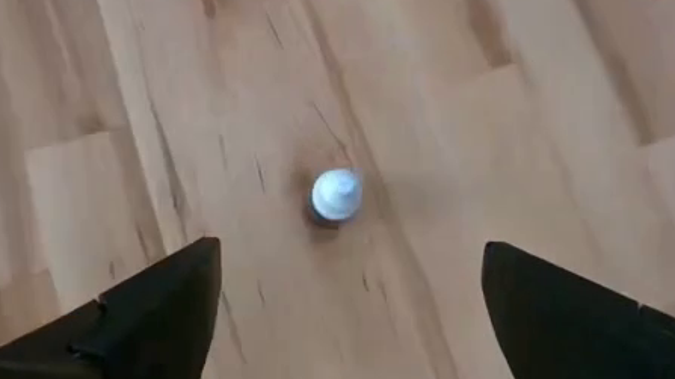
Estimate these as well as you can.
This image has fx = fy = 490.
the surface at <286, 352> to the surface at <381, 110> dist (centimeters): 11.1
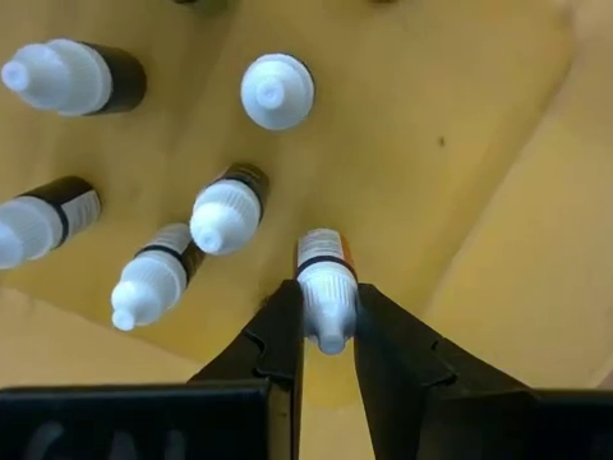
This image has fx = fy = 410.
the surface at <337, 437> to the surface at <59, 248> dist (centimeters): 13.7
